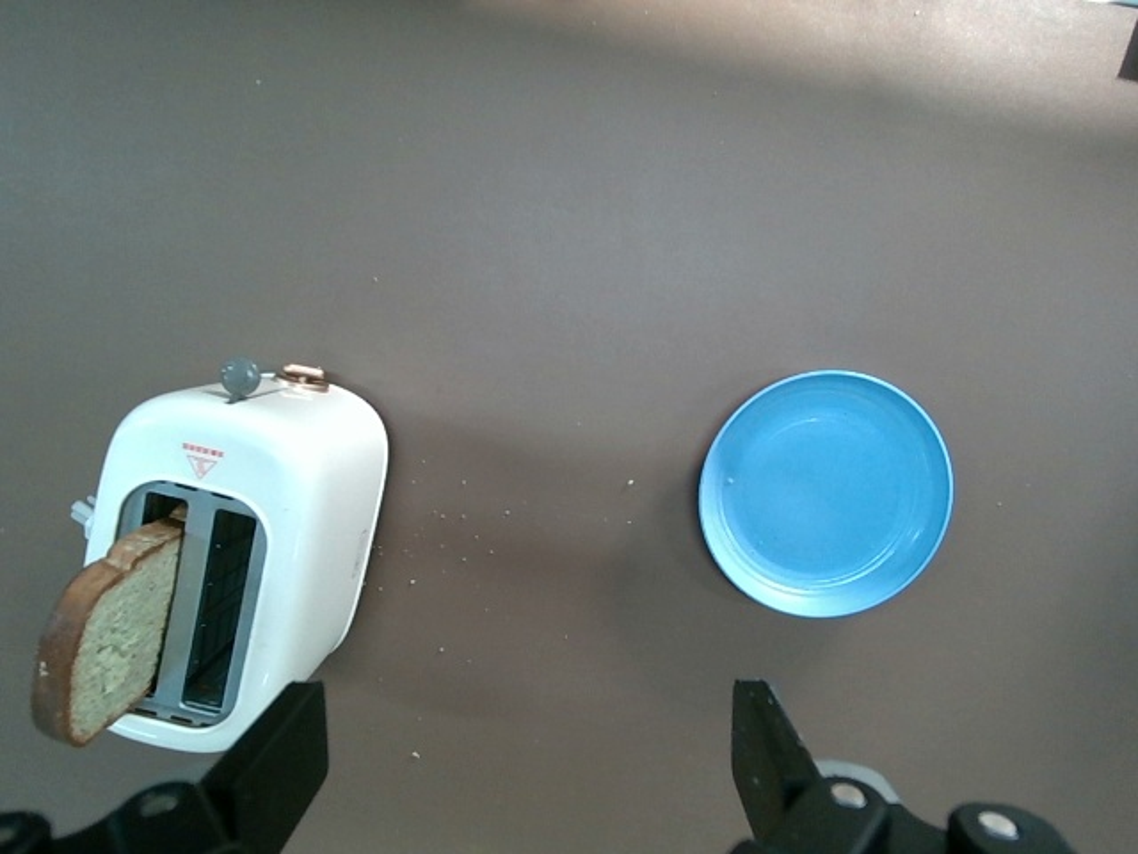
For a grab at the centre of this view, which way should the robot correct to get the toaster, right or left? Left.
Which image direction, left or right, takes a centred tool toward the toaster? Left.
